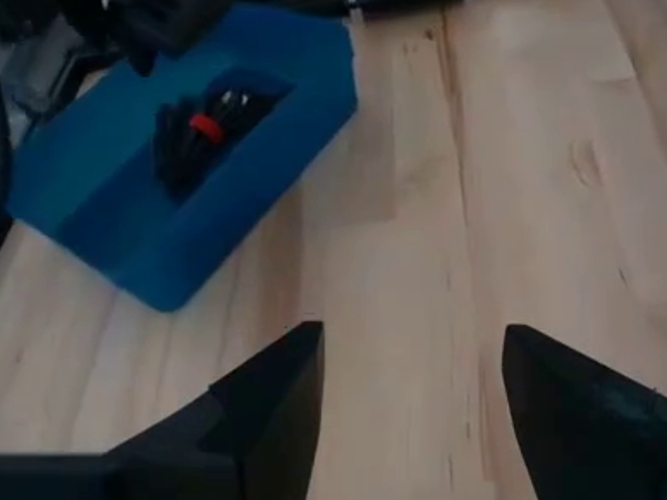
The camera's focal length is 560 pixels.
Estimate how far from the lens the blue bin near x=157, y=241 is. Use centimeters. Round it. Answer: 34 centimeters
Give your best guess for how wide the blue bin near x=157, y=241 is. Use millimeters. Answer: 263 millimeters
